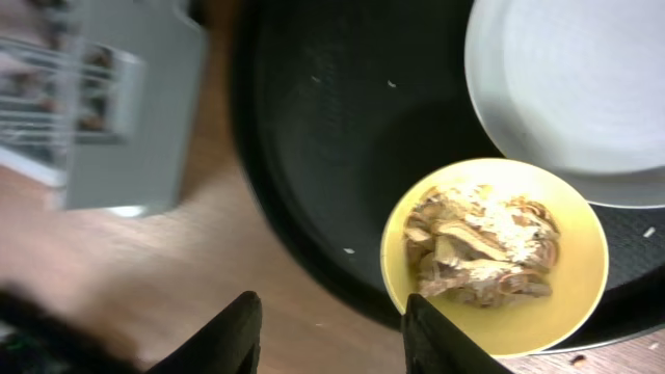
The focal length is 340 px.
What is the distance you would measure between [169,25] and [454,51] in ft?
0.662

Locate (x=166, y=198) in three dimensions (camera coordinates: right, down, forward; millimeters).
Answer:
(-141, 11, 292)

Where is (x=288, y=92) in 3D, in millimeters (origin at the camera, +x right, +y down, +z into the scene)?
(-32, -73, 266)

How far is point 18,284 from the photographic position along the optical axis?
0.382 m

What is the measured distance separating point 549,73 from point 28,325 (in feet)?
1.781

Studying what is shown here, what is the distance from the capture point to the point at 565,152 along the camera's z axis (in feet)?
0.704

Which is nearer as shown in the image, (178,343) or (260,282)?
(260,282)

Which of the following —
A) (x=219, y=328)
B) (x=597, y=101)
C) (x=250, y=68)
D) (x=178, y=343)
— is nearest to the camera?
(x=219, y=328)

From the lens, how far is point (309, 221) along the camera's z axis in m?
0.272

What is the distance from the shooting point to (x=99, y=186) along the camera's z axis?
233 mm

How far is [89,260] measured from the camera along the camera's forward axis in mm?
348

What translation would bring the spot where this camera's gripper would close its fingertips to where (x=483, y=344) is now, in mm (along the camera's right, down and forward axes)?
(96, 64, 113)

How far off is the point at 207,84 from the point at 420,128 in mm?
179

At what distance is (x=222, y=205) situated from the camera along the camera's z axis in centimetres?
29.7

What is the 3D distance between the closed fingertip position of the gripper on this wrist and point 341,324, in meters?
0.201

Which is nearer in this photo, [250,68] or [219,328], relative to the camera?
[219,328]

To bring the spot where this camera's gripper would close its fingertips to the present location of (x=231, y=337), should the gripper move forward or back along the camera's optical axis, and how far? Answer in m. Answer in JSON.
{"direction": "back", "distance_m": 0.024}

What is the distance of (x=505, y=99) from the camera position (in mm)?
219

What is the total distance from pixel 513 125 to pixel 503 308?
12.0 cm

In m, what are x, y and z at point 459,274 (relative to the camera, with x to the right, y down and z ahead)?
(0.085, 0.058, 0.219)

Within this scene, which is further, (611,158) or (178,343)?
(178,343)

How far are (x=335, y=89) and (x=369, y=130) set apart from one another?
0.041m

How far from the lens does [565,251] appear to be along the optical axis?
0.203 m

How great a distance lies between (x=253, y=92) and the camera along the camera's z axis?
0.271m

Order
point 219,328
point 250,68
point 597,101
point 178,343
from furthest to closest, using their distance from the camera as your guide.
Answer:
point 178,343
point 250,68
point 597,101
point 219,328

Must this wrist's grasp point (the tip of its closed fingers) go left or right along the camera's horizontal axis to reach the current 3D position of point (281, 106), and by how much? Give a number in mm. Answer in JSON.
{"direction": "left", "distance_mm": 38}

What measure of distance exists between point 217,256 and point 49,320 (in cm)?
24.1
